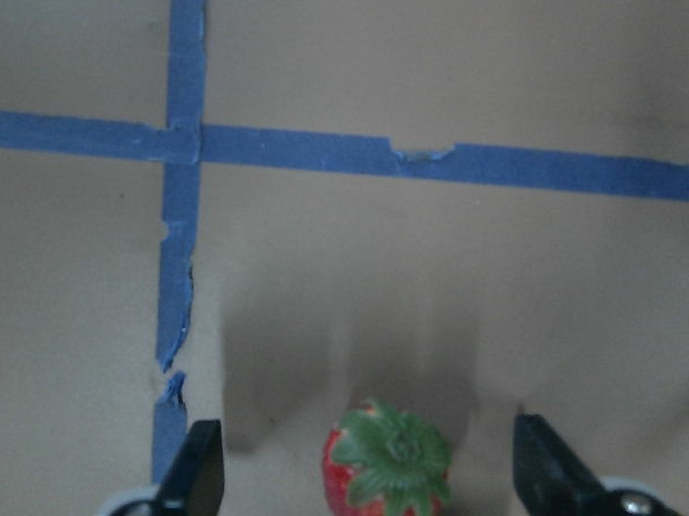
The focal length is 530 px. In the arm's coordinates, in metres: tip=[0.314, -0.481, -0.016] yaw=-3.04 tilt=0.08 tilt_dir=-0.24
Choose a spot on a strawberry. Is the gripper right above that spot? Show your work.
Strawberry: pixel (385, 458)
Spot straight below the gripper: (365, 434)
Offset right in the image ≈ 0.005 m
Offset up in the image ≈ 0.011 m (measured parallel to the ground, though from here the point appears below the landing spot)
Image right, in the arm's axes = (cos(yaw), sin(yaw)) = (cos(-3.04), sin(-3.04)) = (-0.995, -0.101)
Image up, in the arm's axes = (-sin(yaw), cos(yaw)) = (0.101, -0.995)
Move = offset right · image right + offset up · image up = 0.005 · (-0.995, -0.101) + 0.011 · (0.101, -0.995) = (-0.004, -0.011) m
New position = tip + move = (0.314, -0.481) + (-0.004, -0.011) = (0.310, -0.492) m
Distance to move = √((-0.004)² + (-0.011)²) = 0.012 m
Lined up (within 0.02 m)? 0.012 < 0.02, so yes
